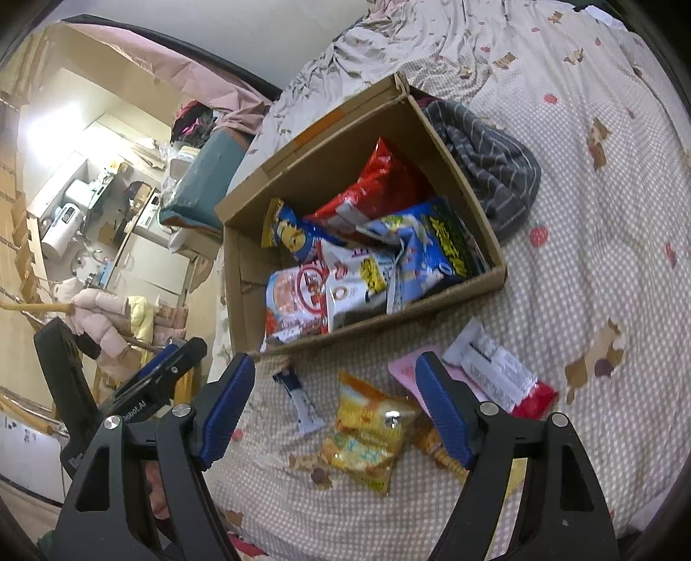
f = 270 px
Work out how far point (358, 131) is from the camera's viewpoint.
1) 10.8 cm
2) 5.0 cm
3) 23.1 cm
3
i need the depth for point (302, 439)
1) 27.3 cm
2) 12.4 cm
1
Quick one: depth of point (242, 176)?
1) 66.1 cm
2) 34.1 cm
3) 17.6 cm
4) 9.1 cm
1
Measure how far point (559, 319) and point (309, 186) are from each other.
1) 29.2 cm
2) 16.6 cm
1
